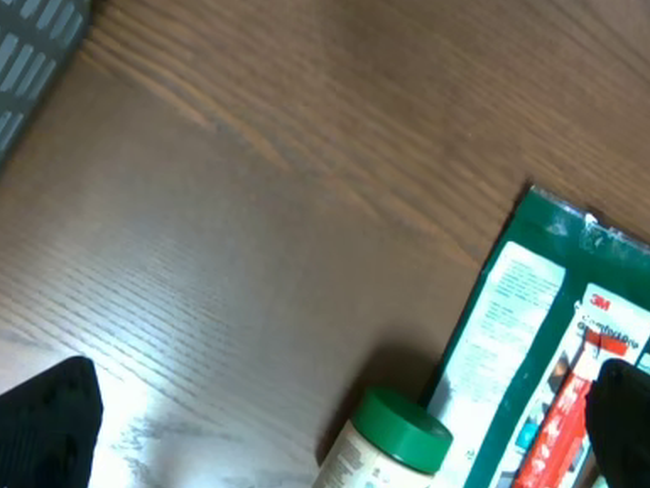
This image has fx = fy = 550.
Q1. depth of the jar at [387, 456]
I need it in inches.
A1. Looking through the camera, the jar at [387, 456] is about 13.3 inches away.

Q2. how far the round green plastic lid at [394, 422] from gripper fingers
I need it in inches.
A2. Distance from the fingertips to the round green plastic lid at [394, 422]: 10.7 inches.

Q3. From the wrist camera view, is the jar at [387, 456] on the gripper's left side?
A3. No.

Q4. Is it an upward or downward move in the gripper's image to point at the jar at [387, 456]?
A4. To face the jar at [387, 456] head-on, the arm should shift in its camera frame down.

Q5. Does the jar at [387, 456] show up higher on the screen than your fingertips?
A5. No.

